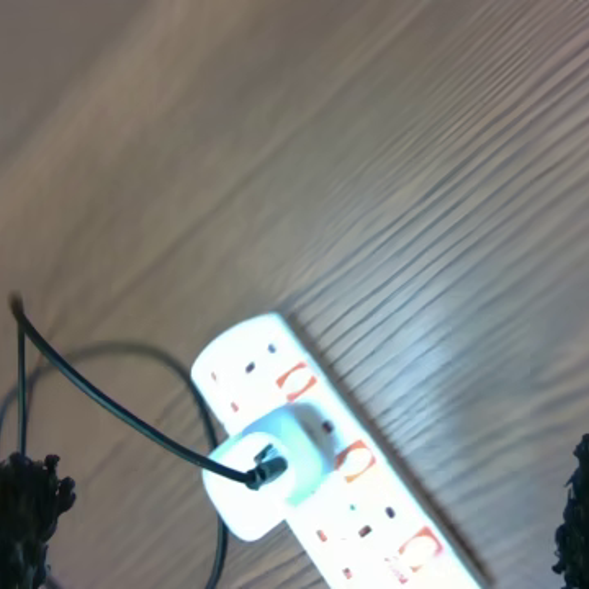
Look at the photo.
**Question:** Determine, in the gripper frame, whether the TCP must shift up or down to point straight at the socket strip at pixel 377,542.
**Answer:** Go down.

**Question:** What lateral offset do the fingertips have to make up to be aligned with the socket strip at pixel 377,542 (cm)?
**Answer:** Just about 3.1 cm to the right.

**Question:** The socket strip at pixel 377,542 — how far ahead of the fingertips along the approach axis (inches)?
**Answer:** 4.9 in from the fingertips.

